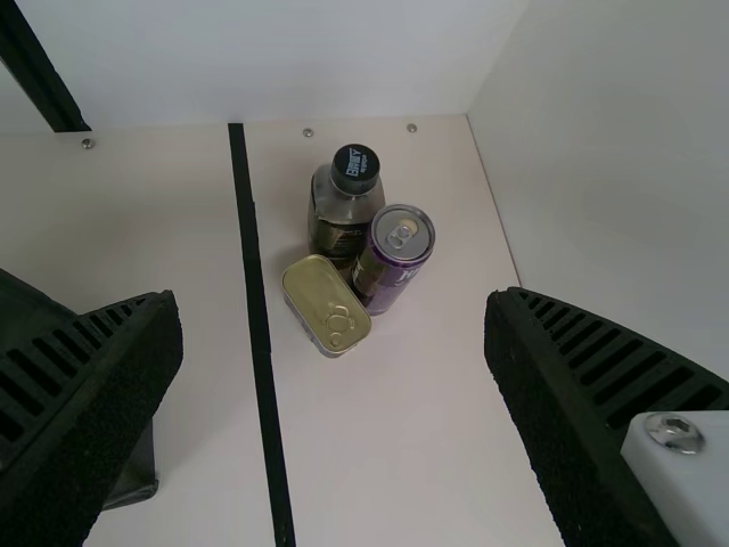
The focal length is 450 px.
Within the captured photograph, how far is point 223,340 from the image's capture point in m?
0.46

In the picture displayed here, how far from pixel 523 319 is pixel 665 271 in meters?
0.33

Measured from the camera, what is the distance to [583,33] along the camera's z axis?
0.41 meters

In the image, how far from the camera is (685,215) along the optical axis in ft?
1.09

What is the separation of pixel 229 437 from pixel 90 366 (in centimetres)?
38.4

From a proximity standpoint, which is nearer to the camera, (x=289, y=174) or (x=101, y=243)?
(x=101, y=243)

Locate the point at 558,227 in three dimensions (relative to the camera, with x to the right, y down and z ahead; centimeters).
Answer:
(20.5, -4.8, 47.2)

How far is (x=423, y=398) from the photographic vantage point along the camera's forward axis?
47.2cm

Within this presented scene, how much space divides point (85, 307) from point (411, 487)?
37.2 centimetres

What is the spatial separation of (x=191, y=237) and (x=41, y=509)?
0.46 meters

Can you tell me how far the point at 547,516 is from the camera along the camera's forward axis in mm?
451

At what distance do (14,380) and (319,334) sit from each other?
36.2 cm

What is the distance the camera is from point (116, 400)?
79mm

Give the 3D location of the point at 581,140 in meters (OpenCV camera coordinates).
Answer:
(0.207, -0.126, 0.426)

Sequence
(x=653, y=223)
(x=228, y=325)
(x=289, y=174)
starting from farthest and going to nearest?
(x=289, y=174) > (x=228, y=325) > (x=653, y=223)

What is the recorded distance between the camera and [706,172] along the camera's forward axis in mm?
314

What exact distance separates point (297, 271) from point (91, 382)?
1.230ft

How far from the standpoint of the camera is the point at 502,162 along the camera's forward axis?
55.8 cm

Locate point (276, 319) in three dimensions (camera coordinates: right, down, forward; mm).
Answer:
(-94, 50, 476)

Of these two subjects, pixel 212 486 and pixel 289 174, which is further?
pixel 289 174

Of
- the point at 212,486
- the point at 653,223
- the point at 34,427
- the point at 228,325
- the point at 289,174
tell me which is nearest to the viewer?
the point at 34,427

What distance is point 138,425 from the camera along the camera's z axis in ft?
0.29
